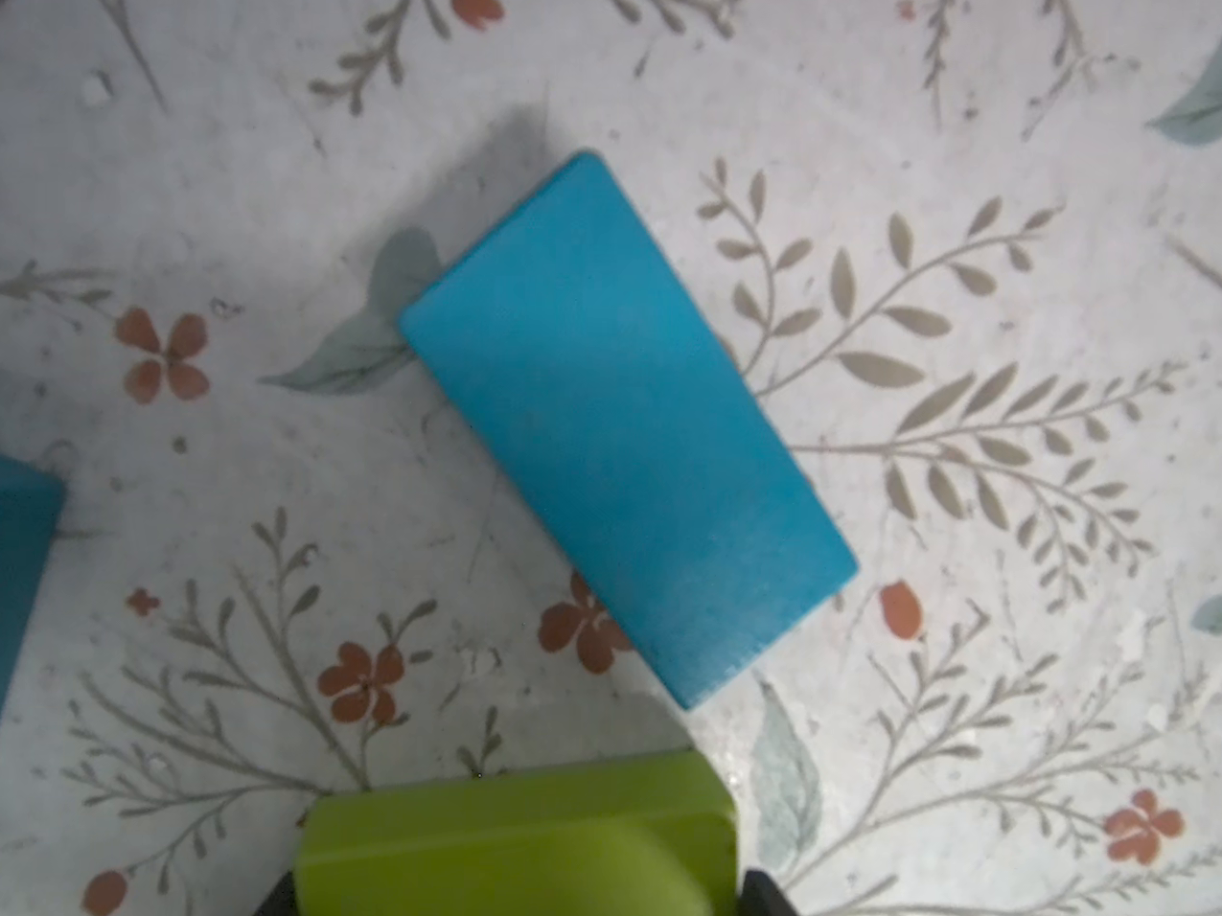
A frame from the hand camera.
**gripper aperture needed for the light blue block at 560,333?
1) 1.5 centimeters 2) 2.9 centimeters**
2) 2.9 centimeters

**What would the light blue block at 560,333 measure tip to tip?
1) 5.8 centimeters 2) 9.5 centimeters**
1) 5.8 centimeters

